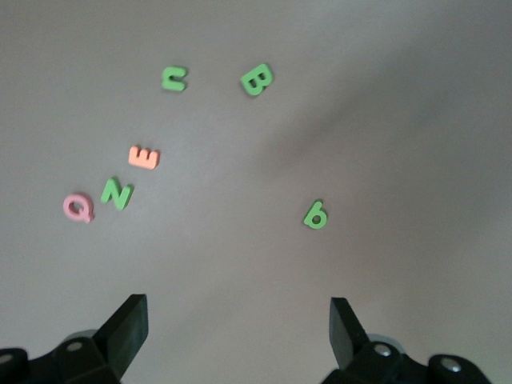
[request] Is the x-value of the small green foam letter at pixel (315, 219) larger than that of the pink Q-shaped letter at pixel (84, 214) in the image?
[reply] yes
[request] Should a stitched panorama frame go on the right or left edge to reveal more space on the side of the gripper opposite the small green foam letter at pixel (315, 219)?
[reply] left
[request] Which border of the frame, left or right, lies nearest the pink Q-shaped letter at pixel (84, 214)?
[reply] left
